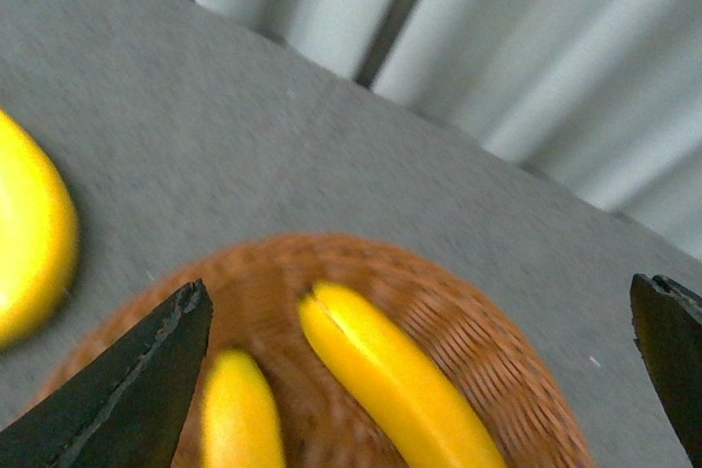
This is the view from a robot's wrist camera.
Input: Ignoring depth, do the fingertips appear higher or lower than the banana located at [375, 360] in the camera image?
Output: In the camera image, the fingertips appear higher than the banana located at [375, 360].
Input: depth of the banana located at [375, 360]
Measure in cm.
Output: 26.4 cm.
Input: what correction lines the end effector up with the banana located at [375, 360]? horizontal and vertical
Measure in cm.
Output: Shift 0.2 cm to the left and 14.3 cm down.
